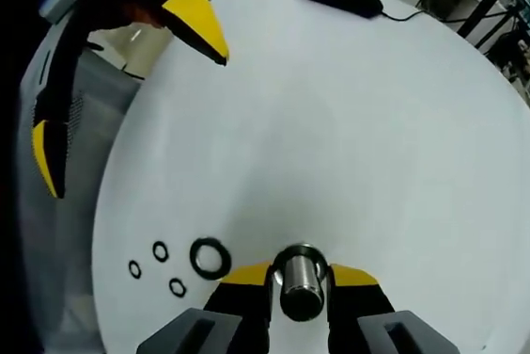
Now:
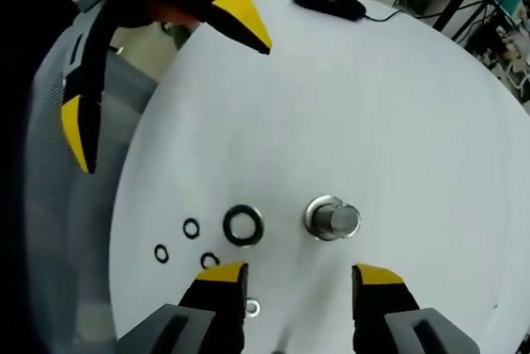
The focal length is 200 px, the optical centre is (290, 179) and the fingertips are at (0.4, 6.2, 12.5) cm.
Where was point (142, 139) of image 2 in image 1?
[121, 148]
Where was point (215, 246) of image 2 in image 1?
[183, 273]
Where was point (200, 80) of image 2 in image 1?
[180, 85]
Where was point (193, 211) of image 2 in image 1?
[162, 234]
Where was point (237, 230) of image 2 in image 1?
[202, 263]
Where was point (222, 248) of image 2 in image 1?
[189, 276]
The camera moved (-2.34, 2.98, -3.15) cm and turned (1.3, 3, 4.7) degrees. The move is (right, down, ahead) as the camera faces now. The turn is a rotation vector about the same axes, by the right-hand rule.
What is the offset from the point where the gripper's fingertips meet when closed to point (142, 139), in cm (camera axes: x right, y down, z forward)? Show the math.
Match in image 1: (121, 148)
Lens distortion: too large to triangulate
Depth ≈ 17.5 cm
Right of the camera ≈ -16.6 cm
Down from the camera ≈ -4.5 cm
Offset = (right, down, depth) - fingertips = (-16.6, -4.5, 17.5) - (0.4, 6.2, 12.5) = (-17.0, -10.7, 5.0) cm
If I closed now, would that point be between the fingertips? no
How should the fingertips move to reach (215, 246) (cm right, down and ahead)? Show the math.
Match in image 1: (183, 273)
Lens distortion: too large to triangulate
Depth ≈ 16.0 cm
Right of the camera ≈ -6.6 cm
Down from the camera ≈ 5.8 cm
Offset = (right, down, depth) - fingertips = (-6.6, 5.8, 16.0) - (0.4, 6.2, 12.5) = (-7.0, -0.4, 3.5) cm
If I closed now, would that point be between the fingertips? no
